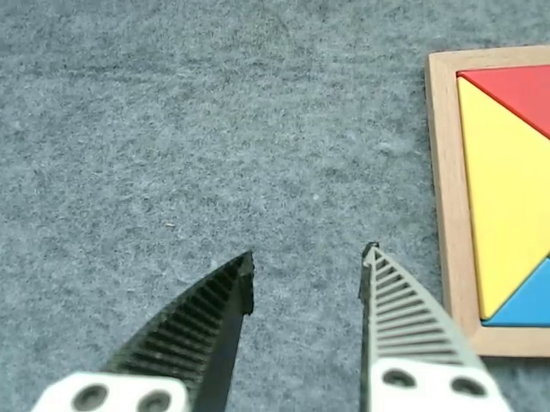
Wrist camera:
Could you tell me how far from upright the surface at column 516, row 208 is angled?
approx. 88 deg
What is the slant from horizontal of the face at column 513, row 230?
approx. 2 deg
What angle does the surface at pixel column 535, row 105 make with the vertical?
approx. 89 deg
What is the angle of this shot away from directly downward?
approx. 15 deg
